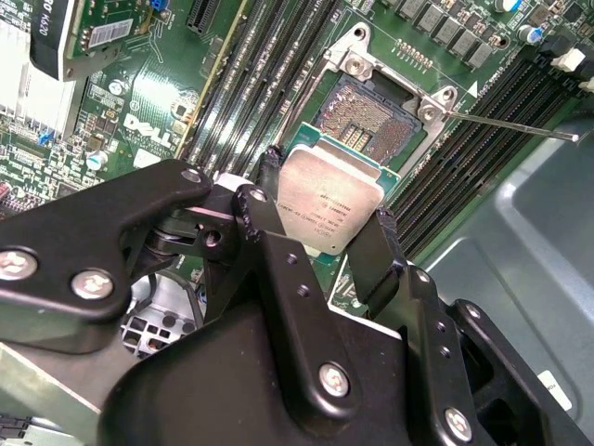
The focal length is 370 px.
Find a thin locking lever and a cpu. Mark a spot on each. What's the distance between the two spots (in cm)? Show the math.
Thin locking lever: pixel (506, 124), depth ≈ 15.1 cm
Cpu: pixel (331, 207), depth ≈ 14.7 cm
Offset in the image plane ≈ 8.1 cm
Depth offset = 15.1 - 14.7 = 0.4 cm
Total distance = sqrt(offset in the image plane^2 + depth offset^2) = sqrt(8.1^2 + 0.4^2) = 8.1 cm
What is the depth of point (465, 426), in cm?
6.9
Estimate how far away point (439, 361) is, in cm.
8.2
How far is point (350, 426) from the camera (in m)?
0.064
